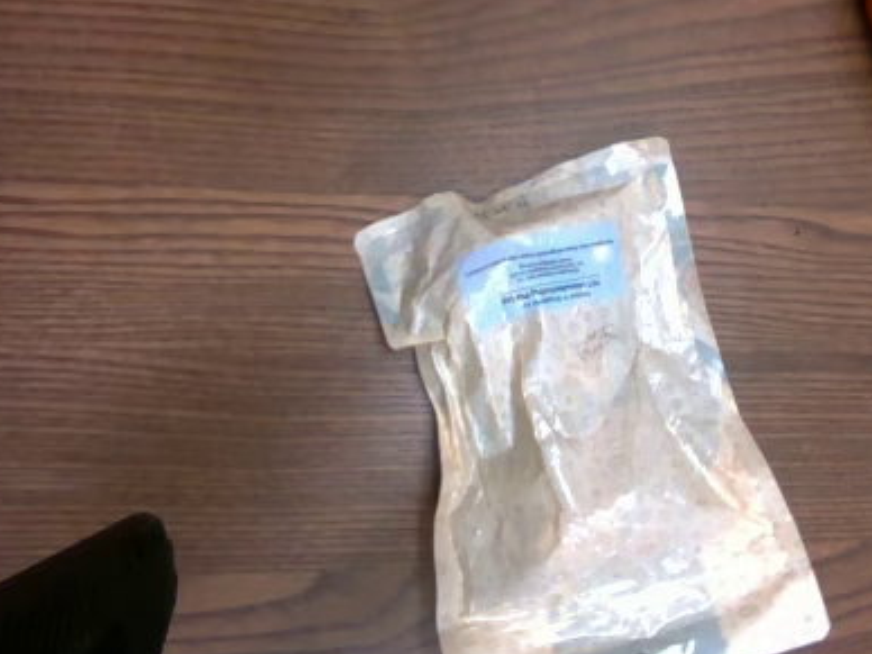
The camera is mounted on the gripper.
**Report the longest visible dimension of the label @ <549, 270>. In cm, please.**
I'd say 7.2 cm.

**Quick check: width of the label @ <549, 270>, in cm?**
That'd be about 3.3 cm.

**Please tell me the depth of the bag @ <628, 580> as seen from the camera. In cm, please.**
The bag @ <628, 580> sits about 29.7 cm away.

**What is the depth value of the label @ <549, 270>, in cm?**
The camera is 30.7 cm from the label @ <549, 270>.

